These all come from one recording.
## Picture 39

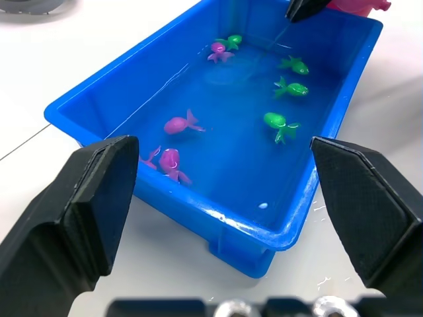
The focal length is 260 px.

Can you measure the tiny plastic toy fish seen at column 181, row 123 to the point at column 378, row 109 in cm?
23.5 cm

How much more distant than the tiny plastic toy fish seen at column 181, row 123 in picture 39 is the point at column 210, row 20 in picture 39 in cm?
5.3 cm

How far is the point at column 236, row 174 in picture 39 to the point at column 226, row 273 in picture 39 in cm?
8.2 cm

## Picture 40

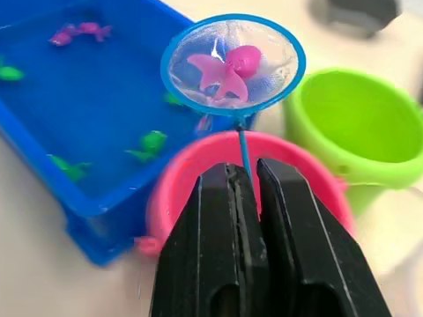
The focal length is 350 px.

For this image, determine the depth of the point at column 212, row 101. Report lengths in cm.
16.8 cm

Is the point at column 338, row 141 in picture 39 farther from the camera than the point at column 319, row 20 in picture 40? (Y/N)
N

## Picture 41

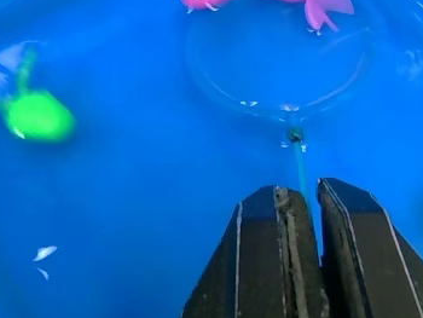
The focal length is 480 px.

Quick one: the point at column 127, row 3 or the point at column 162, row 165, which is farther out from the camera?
The point at column 127, row 3

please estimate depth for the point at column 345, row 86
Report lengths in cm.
15.0 cm

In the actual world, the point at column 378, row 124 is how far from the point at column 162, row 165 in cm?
6.8 cm

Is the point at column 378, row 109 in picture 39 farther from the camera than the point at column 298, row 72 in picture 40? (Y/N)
Y

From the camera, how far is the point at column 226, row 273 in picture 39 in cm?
19.3 cm

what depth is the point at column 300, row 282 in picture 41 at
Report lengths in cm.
6.5 cm

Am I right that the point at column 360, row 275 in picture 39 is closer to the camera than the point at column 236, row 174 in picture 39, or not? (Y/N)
Y

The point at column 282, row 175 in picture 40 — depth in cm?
7.6 cm

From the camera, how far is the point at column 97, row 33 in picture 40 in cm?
39.5 cm

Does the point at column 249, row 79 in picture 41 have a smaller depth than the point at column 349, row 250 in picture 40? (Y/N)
N

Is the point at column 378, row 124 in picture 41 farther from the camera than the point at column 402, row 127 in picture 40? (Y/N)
N

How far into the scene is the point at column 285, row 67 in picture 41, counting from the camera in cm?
15.6 cm

